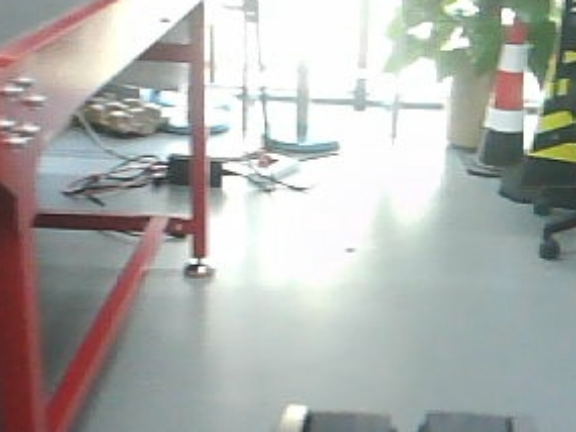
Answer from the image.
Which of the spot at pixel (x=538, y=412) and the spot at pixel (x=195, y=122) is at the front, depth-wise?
the spot at pixel (x=538, y=412)
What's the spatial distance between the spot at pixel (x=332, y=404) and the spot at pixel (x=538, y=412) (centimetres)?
about 39 cm
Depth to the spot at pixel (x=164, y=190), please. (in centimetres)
about 308 cm
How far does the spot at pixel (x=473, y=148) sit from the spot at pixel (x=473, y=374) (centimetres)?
about 171 cm
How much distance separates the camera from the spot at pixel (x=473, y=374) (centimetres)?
about 199 cm
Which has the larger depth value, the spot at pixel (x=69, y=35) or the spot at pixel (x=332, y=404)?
the spot at pixel (x=332, y=404)
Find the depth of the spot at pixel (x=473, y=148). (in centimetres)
about 358 cm
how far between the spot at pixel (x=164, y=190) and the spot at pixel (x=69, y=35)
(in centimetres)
about 194 cm
